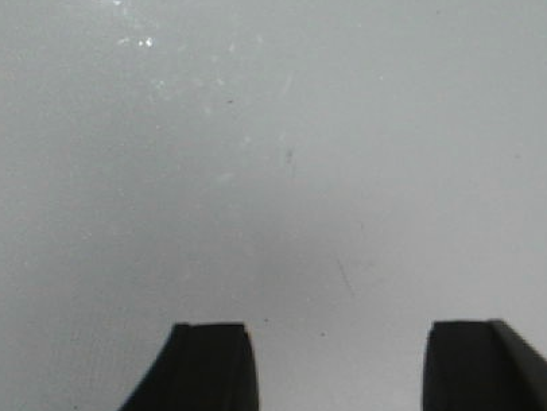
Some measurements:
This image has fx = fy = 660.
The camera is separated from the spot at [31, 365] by 11 inches.
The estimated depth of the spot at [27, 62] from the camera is 12 inches.
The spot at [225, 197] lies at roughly 12 inches from the camera.
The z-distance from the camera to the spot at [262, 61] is 12 inches.
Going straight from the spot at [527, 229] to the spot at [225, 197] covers 6 inches.
